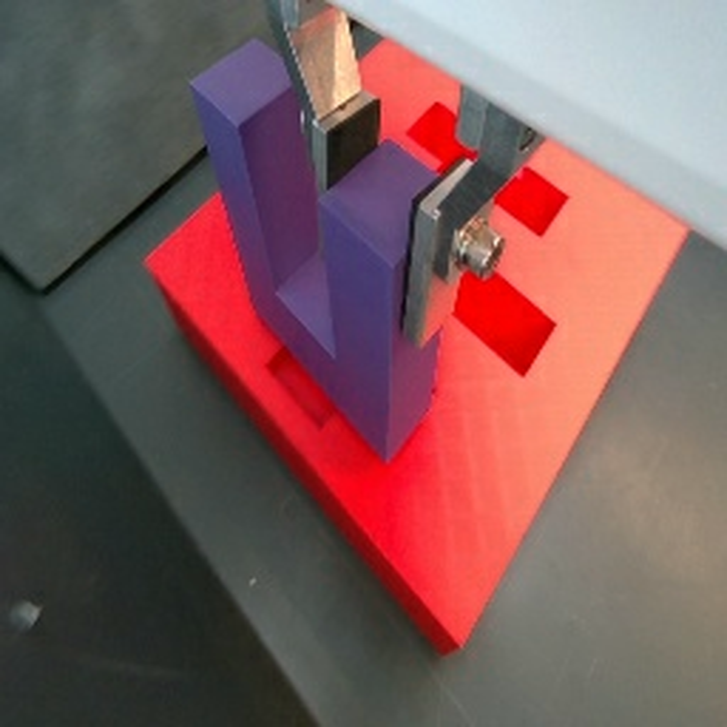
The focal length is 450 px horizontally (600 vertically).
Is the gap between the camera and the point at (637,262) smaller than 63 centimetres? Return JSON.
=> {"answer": true}
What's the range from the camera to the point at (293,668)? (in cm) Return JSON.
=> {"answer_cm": 23}
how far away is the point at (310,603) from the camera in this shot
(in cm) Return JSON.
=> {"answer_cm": 24}
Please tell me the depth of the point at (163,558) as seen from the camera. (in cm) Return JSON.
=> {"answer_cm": 22}
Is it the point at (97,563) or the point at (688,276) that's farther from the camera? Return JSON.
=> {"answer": "point at (688,276)"}
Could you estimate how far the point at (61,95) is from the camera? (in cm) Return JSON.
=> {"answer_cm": 31}
